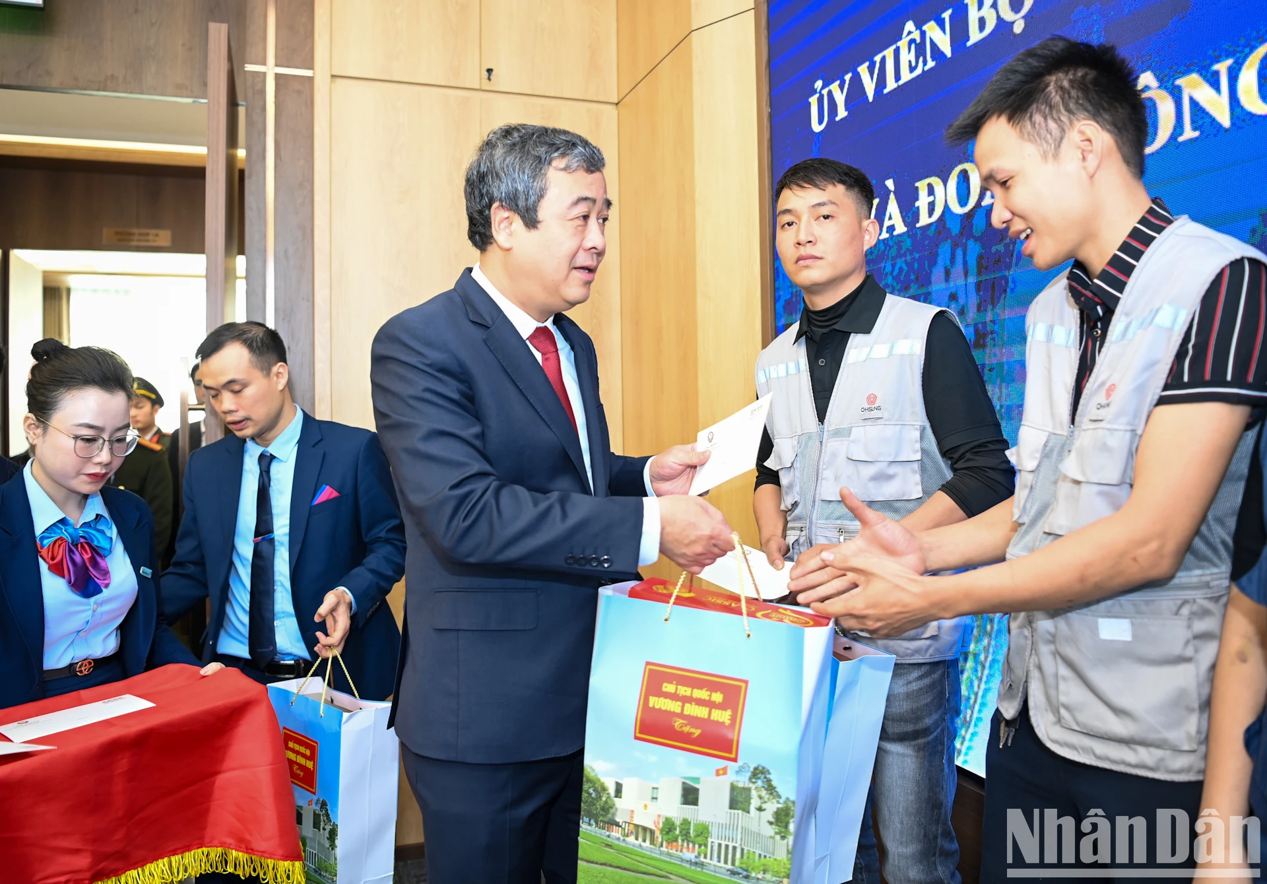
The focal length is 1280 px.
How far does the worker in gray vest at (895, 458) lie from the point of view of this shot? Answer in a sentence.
The photo places the worker in gray vest at (895, 458) at a depth of 6.3 ft.
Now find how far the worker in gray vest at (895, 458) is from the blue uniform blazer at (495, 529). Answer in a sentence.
The direct distance between the blue uniform blazer at (495, 529) and the worker in gray vest at (895, 458) works out to 2.2 ft.
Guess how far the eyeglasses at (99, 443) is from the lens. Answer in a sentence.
The estimated depth of the eyeglasses at (99, 443) from the camera is 6.7 ft.
